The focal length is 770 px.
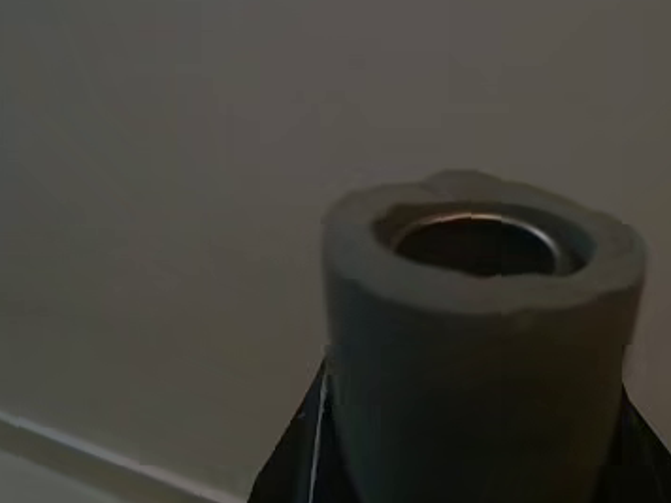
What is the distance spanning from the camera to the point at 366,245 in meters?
0.066

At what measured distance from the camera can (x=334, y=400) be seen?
0.076m

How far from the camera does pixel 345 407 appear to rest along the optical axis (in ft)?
0.235

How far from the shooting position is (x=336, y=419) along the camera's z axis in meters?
0.074

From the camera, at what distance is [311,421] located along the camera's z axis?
77mm

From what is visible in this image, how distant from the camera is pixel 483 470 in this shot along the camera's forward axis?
0.064 metres

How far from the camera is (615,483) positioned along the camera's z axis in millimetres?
71
